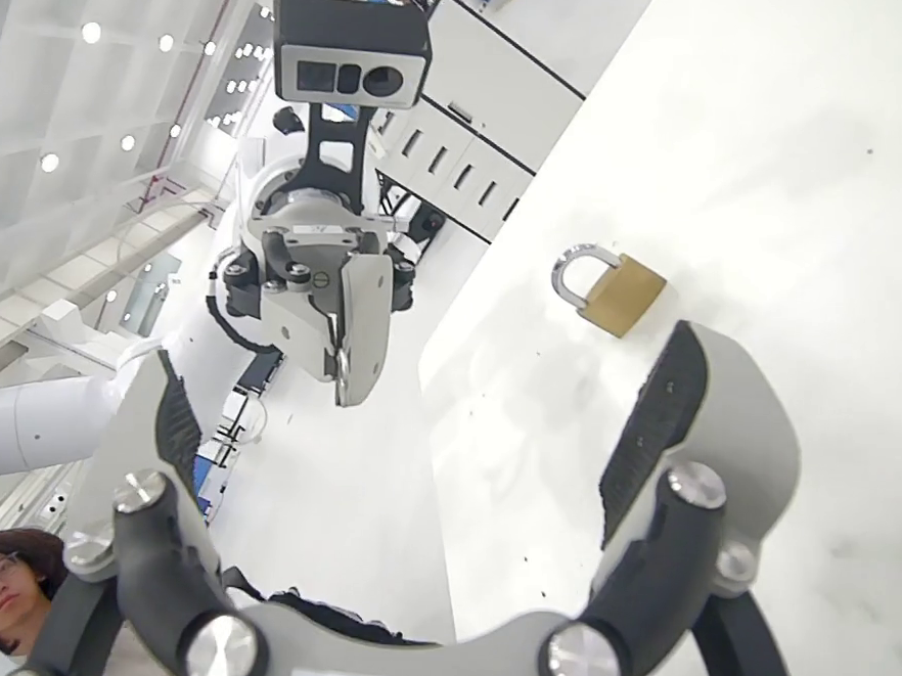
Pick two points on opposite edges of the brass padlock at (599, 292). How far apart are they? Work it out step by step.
Actual size: about 4.2 cm
Endpoints: (583, 318), (622, 255)
Size in pixels = sqrt((622 - 583)^2 + (318 - 255)^2) = 74 px
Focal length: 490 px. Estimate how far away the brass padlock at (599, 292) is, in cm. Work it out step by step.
Depth = focal length * actual size / size in pixels = 490 * 4.2 / 74 = 27.8 cm
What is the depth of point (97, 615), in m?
0.071
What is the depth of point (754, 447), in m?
0.077
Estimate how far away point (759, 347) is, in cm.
20.4
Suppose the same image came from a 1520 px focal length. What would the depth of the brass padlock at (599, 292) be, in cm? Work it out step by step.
Depth = focal length * actual size / size in pixels = 1520 * 4.2 / 74 = 86.3 cm
